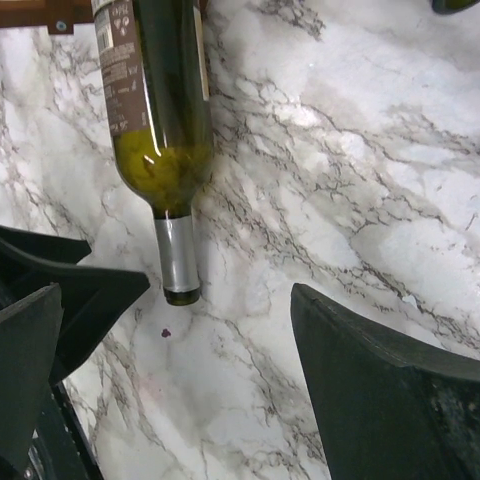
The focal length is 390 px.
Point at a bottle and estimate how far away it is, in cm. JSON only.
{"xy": [150, 40], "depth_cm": 24.4}
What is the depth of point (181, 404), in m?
0.325
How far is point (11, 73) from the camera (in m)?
0.474
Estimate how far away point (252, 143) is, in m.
0.303
